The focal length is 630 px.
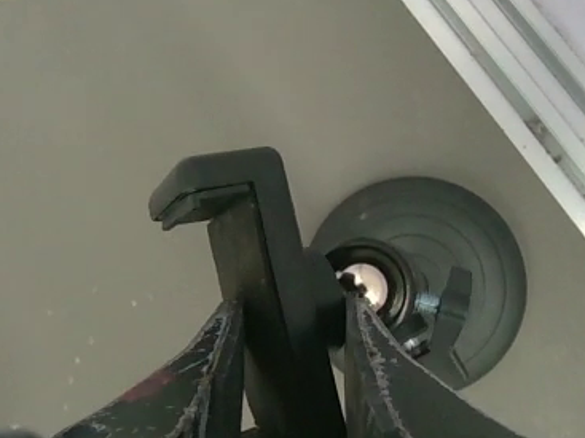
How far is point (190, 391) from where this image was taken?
0.294 feet

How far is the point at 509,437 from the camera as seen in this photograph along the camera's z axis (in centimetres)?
7.4

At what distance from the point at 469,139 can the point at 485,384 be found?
0.417ft

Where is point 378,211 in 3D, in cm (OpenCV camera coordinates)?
(4.4, -0.4, 31.5)

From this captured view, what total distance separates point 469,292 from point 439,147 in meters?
0.08

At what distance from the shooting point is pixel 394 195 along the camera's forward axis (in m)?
0.32

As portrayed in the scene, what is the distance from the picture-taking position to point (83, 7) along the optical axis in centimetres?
38.0

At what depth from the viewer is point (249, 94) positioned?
1.158 ft

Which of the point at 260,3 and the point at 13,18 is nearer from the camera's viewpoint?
the point at 260,3

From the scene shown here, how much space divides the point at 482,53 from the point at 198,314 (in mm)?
210

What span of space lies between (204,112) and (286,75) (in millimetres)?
51

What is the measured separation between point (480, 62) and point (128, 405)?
0.980ft

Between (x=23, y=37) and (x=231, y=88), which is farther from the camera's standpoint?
(x=23, y=37)

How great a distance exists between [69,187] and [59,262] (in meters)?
0.04

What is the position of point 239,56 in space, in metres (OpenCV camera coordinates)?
(-0.030, -0.092, 0.357)

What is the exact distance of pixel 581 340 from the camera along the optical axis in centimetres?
30.5

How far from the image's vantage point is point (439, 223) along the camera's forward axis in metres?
0.31

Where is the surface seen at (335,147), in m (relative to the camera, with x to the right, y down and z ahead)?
(0.024, -0.039, 0.340)

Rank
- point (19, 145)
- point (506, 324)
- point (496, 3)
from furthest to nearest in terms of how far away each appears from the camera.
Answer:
point (19, 145) → point (496, 3) → point (506, 324)

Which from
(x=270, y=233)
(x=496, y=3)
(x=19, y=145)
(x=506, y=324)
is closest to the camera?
(x=270, y=233)

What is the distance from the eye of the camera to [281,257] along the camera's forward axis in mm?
133

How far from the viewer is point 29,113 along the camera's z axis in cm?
37.8

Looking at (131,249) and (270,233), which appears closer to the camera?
(270,233)
